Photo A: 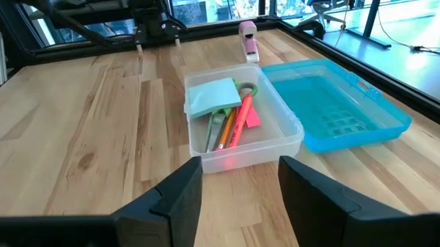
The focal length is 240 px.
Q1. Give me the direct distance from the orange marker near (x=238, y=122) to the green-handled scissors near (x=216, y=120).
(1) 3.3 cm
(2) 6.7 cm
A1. 1

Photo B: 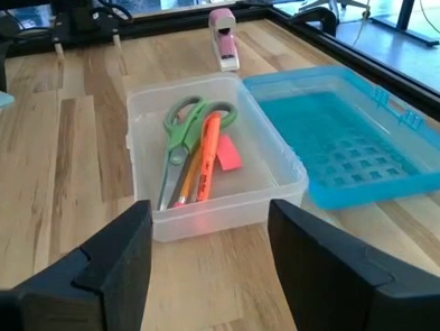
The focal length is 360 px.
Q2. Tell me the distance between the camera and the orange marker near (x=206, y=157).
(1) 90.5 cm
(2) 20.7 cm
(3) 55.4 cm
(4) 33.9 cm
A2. 4

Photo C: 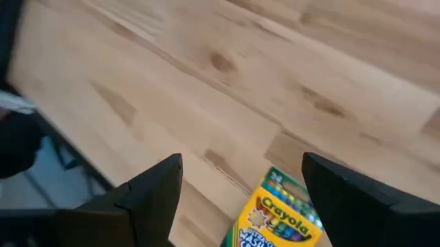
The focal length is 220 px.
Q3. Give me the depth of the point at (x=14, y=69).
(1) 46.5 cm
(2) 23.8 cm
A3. 1

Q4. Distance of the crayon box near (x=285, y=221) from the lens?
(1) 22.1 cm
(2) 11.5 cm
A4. 1

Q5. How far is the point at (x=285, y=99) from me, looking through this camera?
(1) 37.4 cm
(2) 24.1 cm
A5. 2

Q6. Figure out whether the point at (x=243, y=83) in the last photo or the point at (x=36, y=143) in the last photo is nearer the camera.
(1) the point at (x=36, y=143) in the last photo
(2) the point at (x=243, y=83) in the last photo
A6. 2

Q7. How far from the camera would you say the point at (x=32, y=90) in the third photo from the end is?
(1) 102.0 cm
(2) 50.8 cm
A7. 2

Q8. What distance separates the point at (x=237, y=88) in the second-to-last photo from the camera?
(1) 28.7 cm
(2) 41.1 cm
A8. 2

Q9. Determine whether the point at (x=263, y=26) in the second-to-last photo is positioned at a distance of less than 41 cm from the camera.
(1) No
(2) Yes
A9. 1

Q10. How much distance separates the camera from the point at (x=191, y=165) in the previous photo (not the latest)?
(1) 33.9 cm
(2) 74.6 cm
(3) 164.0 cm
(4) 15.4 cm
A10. 1

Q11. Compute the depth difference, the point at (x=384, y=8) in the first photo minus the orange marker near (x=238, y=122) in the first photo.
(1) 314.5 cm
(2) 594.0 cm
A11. 1

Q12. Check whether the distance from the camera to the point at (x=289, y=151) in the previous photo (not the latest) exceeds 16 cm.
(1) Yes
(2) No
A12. 1

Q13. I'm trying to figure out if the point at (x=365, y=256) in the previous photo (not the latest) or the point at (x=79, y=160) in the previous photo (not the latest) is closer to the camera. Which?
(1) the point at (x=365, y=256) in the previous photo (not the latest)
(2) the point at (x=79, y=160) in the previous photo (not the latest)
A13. 1

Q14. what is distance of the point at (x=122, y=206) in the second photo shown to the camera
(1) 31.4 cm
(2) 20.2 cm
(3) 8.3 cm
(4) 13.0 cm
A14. 1

